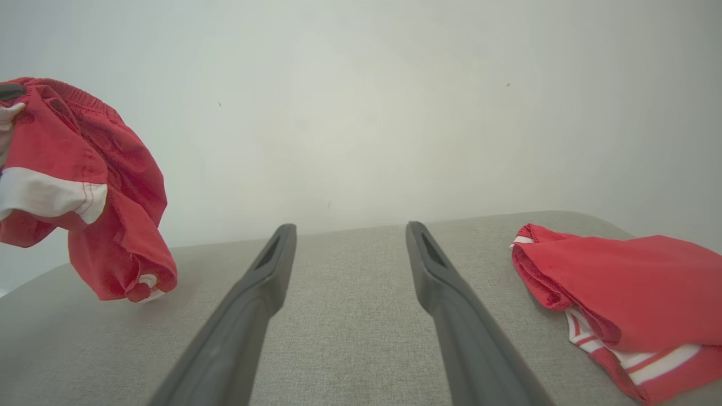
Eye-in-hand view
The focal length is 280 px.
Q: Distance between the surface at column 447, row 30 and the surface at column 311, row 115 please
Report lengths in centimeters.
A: approx. 29.1 cm
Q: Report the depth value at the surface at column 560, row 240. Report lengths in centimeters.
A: approx. 31.1 cm
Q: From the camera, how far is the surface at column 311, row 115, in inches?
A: approx. 21.8 in
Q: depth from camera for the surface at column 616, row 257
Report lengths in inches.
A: approx. 10.6 in
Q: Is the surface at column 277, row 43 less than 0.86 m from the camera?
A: yes
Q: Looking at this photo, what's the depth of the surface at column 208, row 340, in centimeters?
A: approx. 6.3 cm
